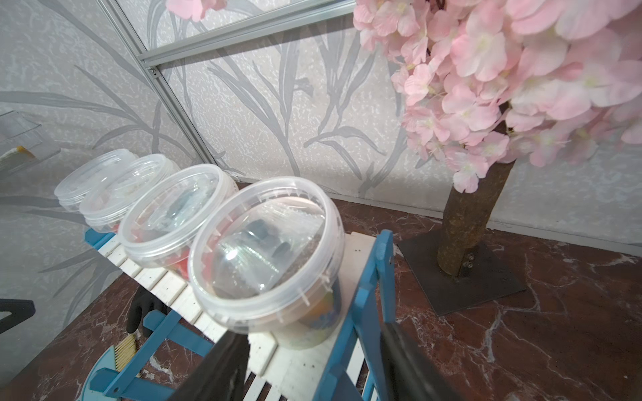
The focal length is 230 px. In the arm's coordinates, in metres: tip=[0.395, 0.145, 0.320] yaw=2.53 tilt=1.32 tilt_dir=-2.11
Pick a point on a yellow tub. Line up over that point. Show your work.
Yellow tub: pixel (264, 250)
Where the gripper would land: (315, 330)
Error right in the image ≈ -0.018 m
Error up in the image ≈ 0.025 m
Image right, in the arm's axes = (cos(yaw), sin(yaw)) = (cos(2.53), sin(2.53)) = (-0.819, 0.574)
Image up, in the arm's axes = (-sin(yaw), cos(yaw)) = (-0.574, -0.819)
Move = error right × image right + error up × image up = -0.018 × (-0.819, 0.574) + 0.025 × (-0.574, -0.819) = (0.000, -0.031) m
Target = tip + move = (0.395, 0.145) + (0.000, -0.031) = (0.395, 0.114) m
Distance to move = √(0.000² + (-0.031)²) = 0.031 m
Lined up already (within 0.02 m)? 0.031 ≥ 0.02, so no
